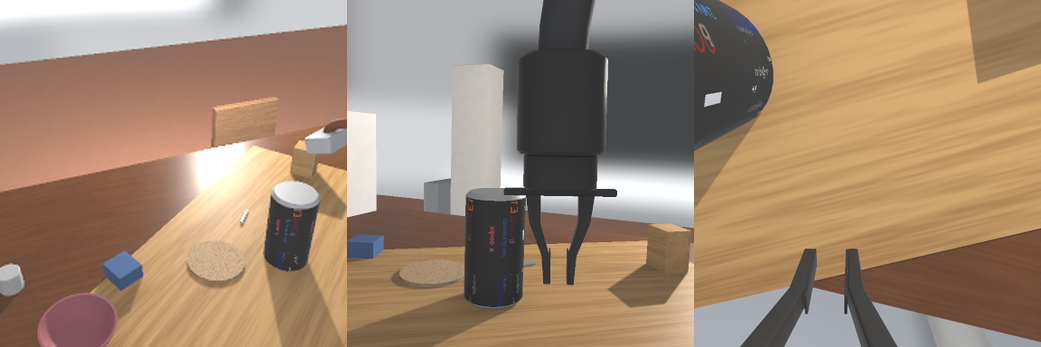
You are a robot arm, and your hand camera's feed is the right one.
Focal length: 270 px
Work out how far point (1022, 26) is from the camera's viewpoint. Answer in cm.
15.2
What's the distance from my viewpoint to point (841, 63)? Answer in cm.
15.1
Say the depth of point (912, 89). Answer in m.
0.159
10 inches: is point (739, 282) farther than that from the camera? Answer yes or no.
No.
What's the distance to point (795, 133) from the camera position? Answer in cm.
16.3
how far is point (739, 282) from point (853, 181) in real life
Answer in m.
0.121
